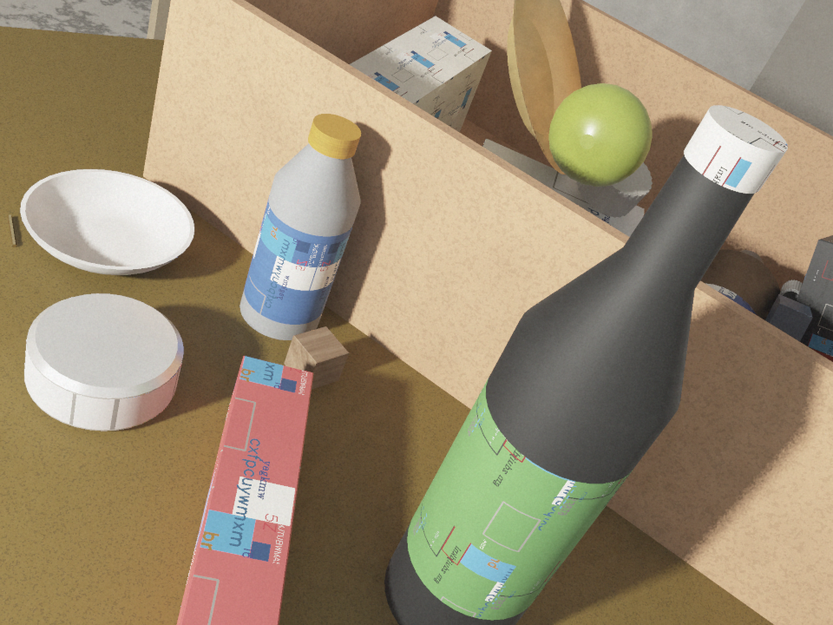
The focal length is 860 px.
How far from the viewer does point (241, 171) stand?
0.620 metres

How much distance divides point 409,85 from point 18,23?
2030 millimetres

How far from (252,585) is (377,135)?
28.8 centimetres

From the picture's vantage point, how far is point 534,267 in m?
0.526

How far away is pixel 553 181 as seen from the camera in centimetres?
75.9

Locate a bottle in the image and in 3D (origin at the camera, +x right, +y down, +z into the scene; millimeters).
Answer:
(304, 233), at (-70, -49, 532)

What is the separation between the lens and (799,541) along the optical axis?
50.8 cm

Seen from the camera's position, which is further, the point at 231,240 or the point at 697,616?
the point at 231,240

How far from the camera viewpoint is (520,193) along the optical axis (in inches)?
20.10

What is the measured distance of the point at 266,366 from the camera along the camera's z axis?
1.637 ft

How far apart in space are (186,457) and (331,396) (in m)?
0.109

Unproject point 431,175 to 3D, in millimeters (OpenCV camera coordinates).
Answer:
(10, -86, 538)

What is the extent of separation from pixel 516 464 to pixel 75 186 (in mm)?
410

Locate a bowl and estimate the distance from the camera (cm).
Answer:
(107, 221), 61.4 cm

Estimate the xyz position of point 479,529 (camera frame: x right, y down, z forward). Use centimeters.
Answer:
(2.9, 9.9, 39.1)

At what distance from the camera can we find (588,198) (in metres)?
0.738

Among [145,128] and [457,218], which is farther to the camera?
[145,128]

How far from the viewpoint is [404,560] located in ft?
1.457

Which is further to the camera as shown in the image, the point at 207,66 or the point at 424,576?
the point at 207,66
